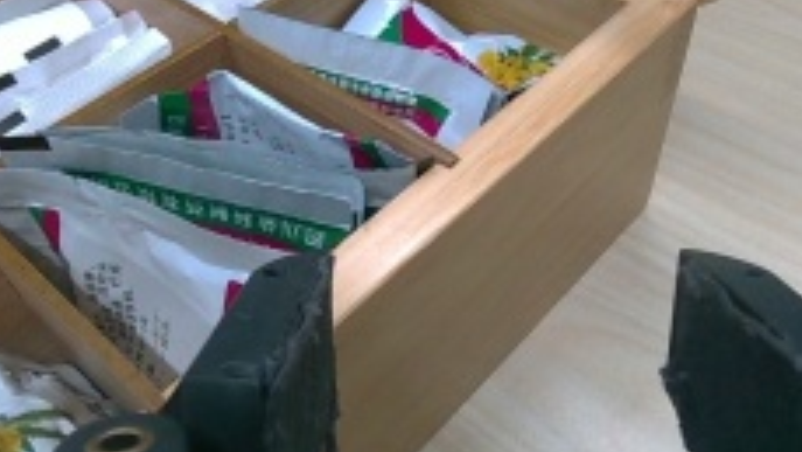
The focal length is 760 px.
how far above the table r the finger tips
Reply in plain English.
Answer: I'd estimate 3.5 inches.
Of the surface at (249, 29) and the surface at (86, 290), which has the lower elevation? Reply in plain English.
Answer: The surface at (86, 290) is lower.
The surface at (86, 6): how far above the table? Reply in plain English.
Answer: Its height is 2.4 inches.
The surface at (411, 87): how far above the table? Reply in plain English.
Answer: Its height is 2.8 inches.
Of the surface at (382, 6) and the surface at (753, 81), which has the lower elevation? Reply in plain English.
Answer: It's the surface at (753, 81).
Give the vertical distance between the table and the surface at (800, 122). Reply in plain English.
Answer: Its height is 0.0 inches.
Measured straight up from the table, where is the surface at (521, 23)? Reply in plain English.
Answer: It's 2.3 inches up.
